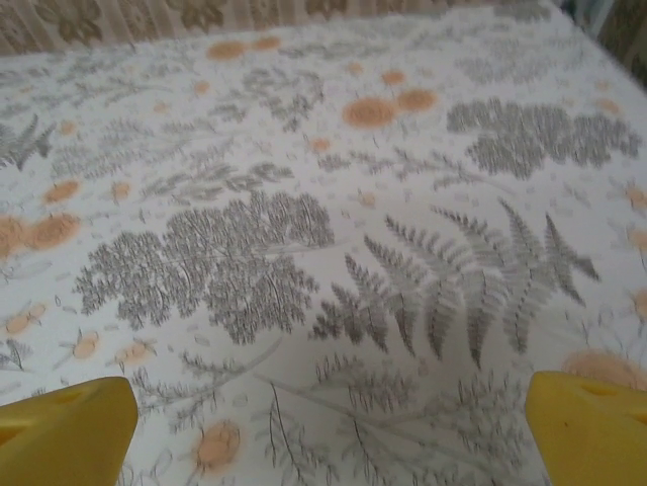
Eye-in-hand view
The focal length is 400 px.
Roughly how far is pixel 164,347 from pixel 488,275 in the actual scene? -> 177mm
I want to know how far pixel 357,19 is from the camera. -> 419mm
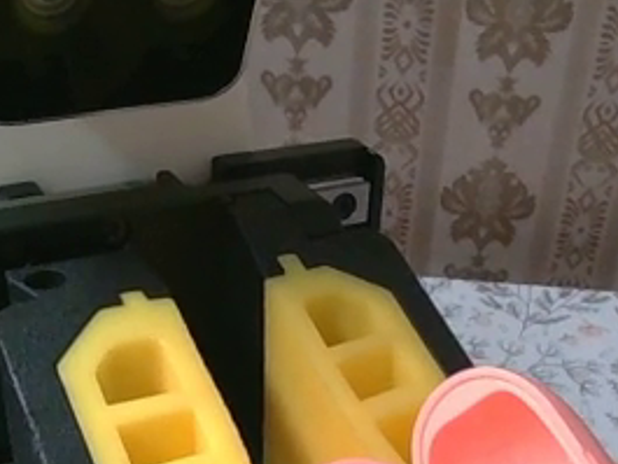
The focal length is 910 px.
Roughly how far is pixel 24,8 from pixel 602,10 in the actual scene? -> 534mm
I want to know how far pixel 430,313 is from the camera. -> 147mm
